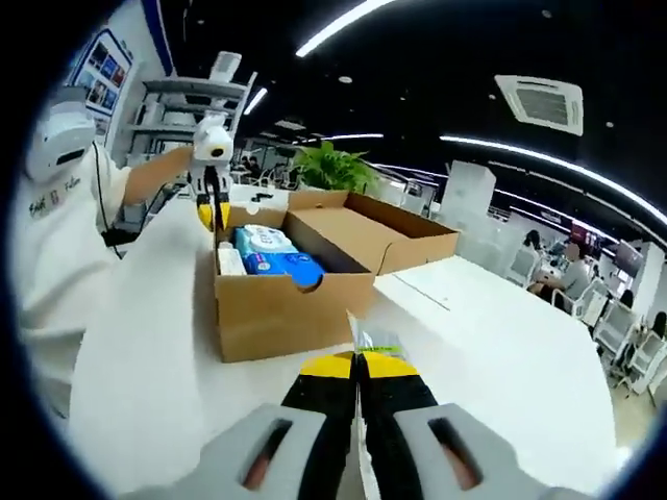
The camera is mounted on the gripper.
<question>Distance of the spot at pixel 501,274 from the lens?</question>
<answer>85 cm</answer>
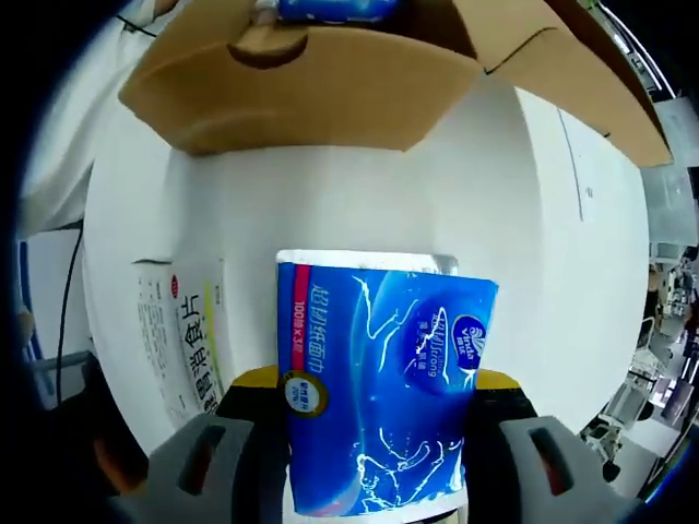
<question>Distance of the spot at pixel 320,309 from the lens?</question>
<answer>7 cm</answer>
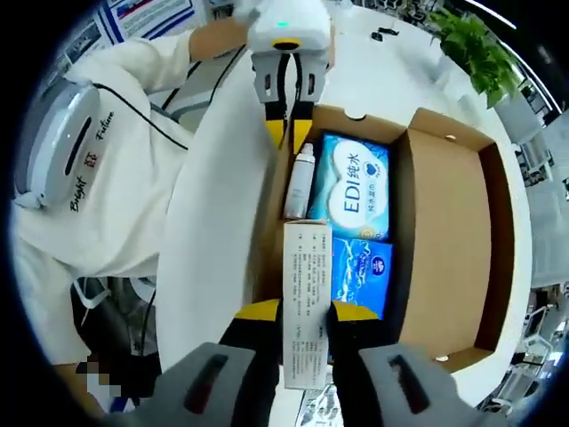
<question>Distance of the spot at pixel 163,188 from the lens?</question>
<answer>25 cm</answer>
